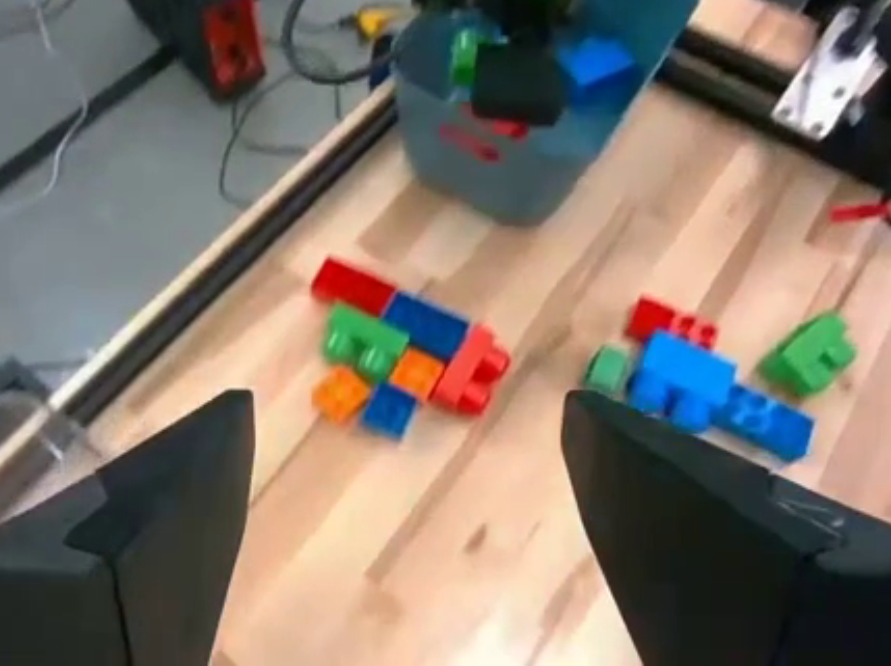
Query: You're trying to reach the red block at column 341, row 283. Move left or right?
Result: Left
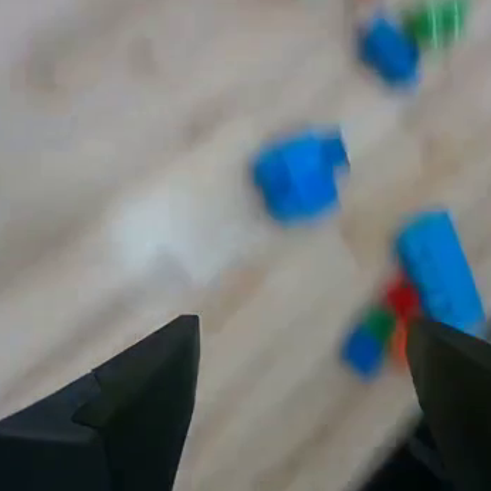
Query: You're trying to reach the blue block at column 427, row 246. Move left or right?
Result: Right
